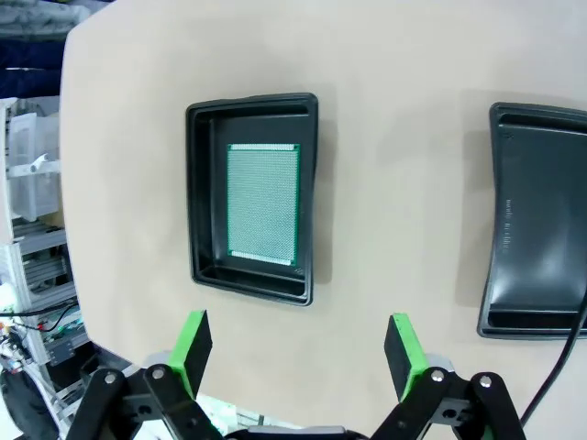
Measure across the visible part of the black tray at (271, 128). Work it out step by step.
Real span ≈ 18.8 cm
Edge pixels: (252, 97), (252, 294)
Span in pixels = 294 - 97 = 197 px
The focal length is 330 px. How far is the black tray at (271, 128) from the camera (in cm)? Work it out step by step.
Distance from the camera = focal length * real span / span in pixels = 330 * 18.8 / 197 = 31.5 cm
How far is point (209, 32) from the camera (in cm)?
31.5
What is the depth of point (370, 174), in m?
0.281
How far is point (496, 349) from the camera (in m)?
0.258
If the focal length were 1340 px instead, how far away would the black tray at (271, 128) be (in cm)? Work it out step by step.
Distance from the camera = focal length * real span / span in pixels = 1340 * 18.8 / 197 = 127.9 cm
